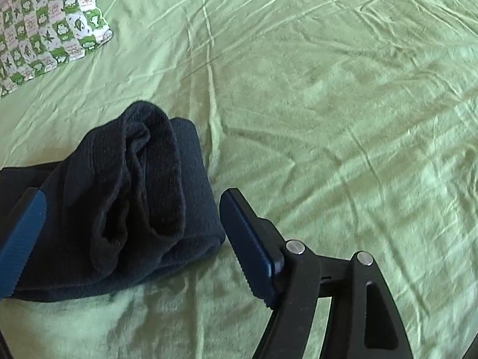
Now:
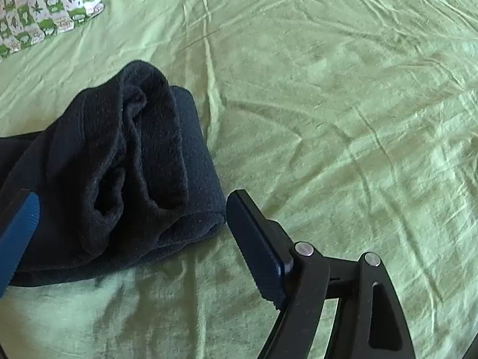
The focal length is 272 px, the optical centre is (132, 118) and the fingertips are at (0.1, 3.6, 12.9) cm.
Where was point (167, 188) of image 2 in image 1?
[167, 216]
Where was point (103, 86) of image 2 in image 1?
[109, 126]
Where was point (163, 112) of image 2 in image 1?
[165, 147]
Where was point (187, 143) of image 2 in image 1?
[186, 174]
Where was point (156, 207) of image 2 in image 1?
[155, 234]
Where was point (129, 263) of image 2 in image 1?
[137, 280]
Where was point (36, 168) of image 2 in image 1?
[52, 200]
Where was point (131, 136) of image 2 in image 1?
[134, 171]
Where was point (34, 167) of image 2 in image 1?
[50, 197]
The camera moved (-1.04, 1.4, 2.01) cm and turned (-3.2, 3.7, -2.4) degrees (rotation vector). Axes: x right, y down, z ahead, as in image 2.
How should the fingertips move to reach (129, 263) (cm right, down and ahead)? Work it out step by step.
In image 1: (137, 280)
Lens distortion: significant, but it mostly cancels in the depth
Corrected for the turn = (137, 280) rotated by (3.2, -3.7, 2.4) degrees = (113, 260)
Disparity in x = 113 - 129 = -16 px
Pixels from centre = 113 - 132 = -19 px
Depth = (focal length · move right - pixels from centre · move ahead) / disparity = (272 · (-1.04) - (-19) · 2.01) / (-16) = (-282.88 - (-38.19)) / (-16) = -244.69 / (-16) = 15.3 cm
Right of the camera ≈ -0.2 cm
Down from the camera ≈ 9.1 cm
Offset = (right, down, depth) - fingertips = (-0.2, 9.1, 15.3) - (0.1, 3.6, 12.9) = (-0.3, 5.5, 2.4) cm
Is that point where the fingertips would close? no
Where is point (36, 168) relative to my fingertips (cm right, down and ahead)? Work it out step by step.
In image 1: (52, 200)
Lens distortion: too large to triangulate
Depth by eye ≈ 18.6 cm
Right of the camera ≈ -7.0 cm
Down from the camera ≈ 3.7 cm
Offset = (right, down, depth) - fingertips = (-7.0, 3.7, 18.6) - (0.1, 3.6, 12.9) = (-7.1, 0.1, 5.7) cm
Is that point where the fingertips would close? no
